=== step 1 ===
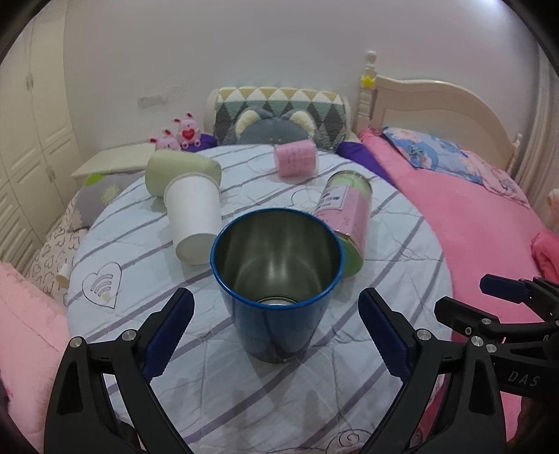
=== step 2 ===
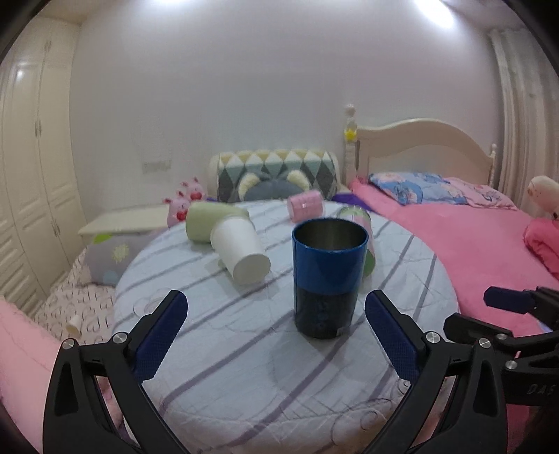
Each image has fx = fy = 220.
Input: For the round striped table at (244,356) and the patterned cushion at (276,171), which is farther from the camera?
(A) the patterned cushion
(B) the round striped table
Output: (A)
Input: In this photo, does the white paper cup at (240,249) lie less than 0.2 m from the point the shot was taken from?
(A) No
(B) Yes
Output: (A)
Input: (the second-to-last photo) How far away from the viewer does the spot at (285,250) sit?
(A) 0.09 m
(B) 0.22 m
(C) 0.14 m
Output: (C)
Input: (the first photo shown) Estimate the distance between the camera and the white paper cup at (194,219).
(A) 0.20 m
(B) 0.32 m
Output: (A)
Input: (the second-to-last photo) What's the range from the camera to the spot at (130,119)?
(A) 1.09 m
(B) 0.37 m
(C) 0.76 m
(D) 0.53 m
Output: (A)
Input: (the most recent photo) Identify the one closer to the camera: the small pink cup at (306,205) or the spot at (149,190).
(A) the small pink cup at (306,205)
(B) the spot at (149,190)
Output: (A)
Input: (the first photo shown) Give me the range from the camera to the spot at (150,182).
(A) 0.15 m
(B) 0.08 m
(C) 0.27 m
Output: (C)
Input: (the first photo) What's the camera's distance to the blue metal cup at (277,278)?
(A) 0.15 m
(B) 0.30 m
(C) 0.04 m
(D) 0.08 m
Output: (A)
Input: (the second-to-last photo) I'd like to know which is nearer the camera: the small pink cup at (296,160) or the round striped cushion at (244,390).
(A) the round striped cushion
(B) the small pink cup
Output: (A)
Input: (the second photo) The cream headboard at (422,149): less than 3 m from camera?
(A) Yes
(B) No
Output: (A)
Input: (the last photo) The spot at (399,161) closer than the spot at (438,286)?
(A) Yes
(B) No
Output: (B)
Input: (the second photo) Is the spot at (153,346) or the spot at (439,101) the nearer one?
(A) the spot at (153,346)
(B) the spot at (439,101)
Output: (A)
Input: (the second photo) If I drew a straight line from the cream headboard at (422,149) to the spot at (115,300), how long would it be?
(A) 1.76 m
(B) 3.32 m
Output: (A)
